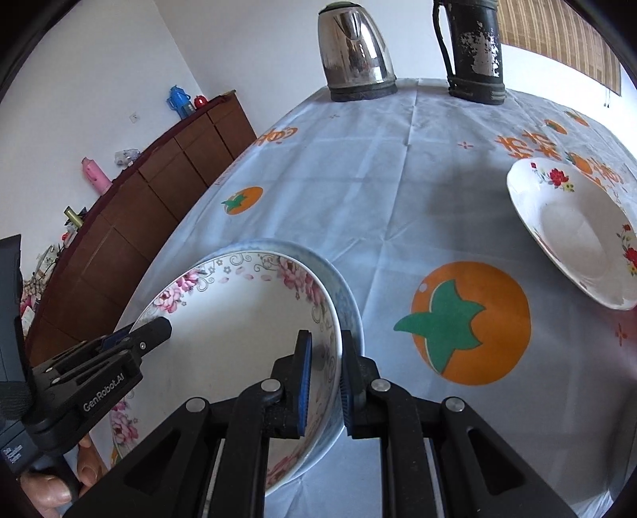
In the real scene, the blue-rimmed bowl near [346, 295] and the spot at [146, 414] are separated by 0.17 m, point to point.
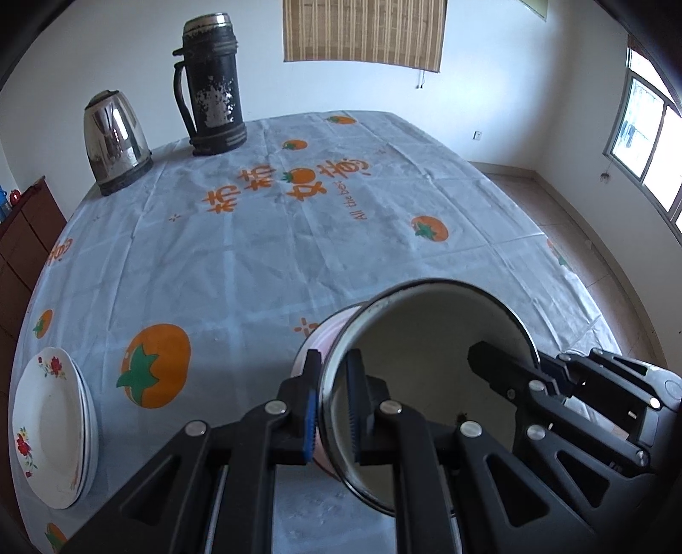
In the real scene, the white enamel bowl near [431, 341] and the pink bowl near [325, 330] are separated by 0.07 m, point to point.
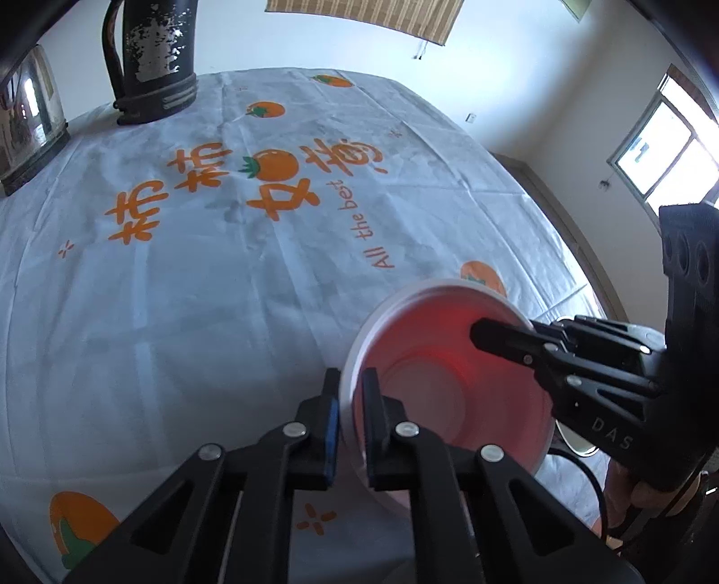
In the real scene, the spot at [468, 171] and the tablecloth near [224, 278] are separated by 0.34 m, point to point.
